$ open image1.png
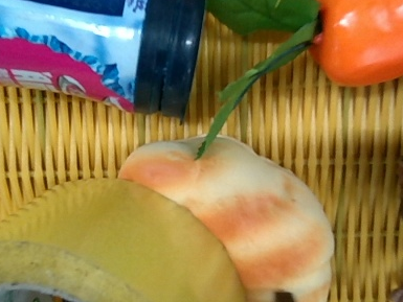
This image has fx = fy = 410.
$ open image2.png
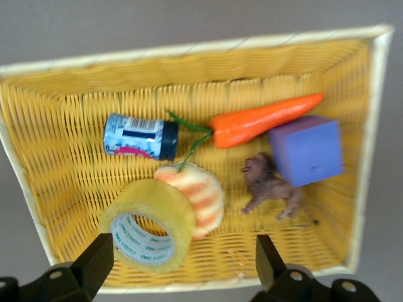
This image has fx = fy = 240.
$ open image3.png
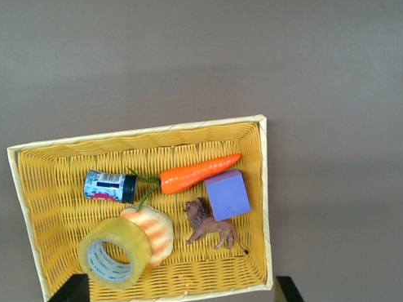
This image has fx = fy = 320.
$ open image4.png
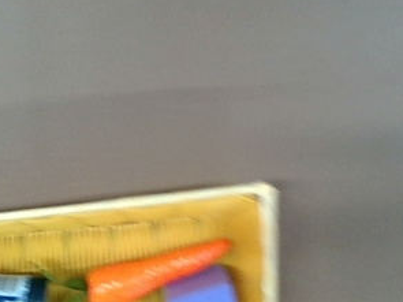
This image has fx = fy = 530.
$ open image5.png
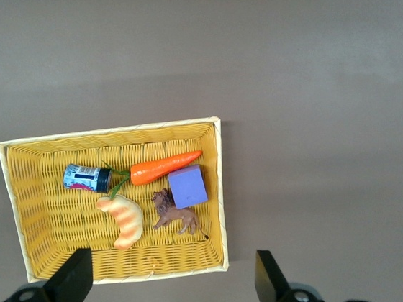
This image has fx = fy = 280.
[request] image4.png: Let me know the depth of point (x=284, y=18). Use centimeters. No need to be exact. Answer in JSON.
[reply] {"result_cm": 50}
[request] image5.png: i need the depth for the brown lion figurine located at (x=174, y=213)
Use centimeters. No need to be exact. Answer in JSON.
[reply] {"result_cm": 53}
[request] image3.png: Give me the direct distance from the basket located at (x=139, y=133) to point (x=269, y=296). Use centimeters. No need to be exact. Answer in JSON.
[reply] {"result_cm": 39}
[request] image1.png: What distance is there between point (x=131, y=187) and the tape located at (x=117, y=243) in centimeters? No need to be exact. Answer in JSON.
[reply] {"result_cm": 3}
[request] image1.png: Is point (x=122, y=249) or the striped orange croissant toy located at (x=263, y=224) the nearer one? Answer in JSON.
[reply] {"result": "point (x=122, y=249)"}
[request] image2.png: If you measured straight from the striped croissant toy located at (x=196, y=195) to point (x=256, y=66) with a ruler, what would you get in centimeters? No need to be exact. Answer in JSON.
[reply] {"result_cm": 16}
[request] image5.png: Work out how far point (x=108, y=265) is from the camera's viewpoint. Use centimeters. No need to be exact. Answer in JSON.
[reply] {"result_cm": 54}
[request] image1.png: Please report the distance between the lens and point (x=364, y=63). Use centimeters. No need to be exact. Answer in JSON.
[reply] {"result_cm": 14}
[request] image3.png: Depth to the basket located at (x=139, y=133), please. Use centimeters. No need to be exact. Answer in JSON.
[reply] {"result_cm": 47}
